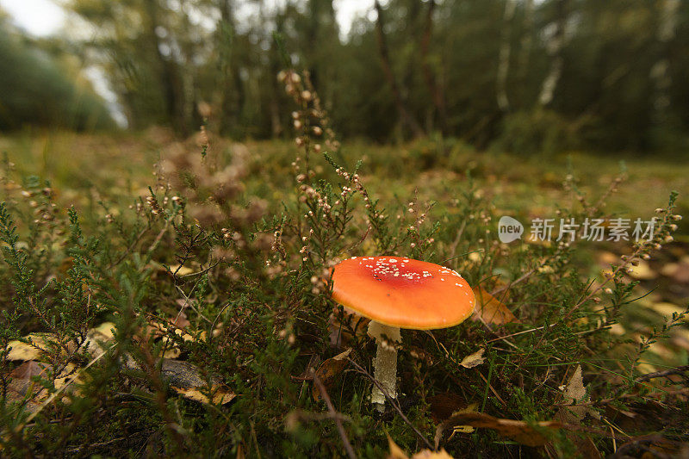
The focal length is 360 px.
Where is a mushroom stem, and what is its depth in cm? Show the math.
Location: (384, 361)
Opposite edges: (383, 410), (385, 325)
Size in pixels = √((385 - 383)² + (410 - 325)²) = 85 px
True size ≈ 7.0 cm
Depth = focal length · true size / size in pixels = 360 · 7.0 / 85 = 29.6 cm
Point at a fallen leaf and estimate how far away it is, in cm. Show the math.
Location: (500, 427)
Opposite edges: (438, 425), (561, 426)
Size in pixels = √((561 - 438)² + (426 - 425)²) = 123 px
True size ≈ 8.3 cm
Depth = focal length · true size / size in pixels = 360 · 8.3 / 123 = 24.3 cm
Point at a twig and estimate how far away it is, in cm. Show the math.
Location: (391, 401)
Opposite edges: (349, 357), (434, 449)
Size in pixels = √((434 - 349)² + (449 - 357)²) = 125 px
True size ≈ 9.5 cm
Depth = focal length · true size / size in pixels = 360 · 9.5 / 125 = 27.4 cm
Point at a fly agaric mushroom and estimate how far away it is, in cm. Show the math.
Location: (400, 303)
Opposite edges: (344, 307), (468, 286)
Size in pixels = √((468 - 344)² + (307 - 286)²) = 126 px
True size ≈ 9.2 cm
Depth = focal length · true size / size in pixels = 360 · 9.2 / 126 = 26.3 cm
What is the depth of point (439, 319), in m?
0.241
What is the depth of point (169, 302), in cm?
35.0
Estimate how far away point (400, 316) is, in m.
0.240
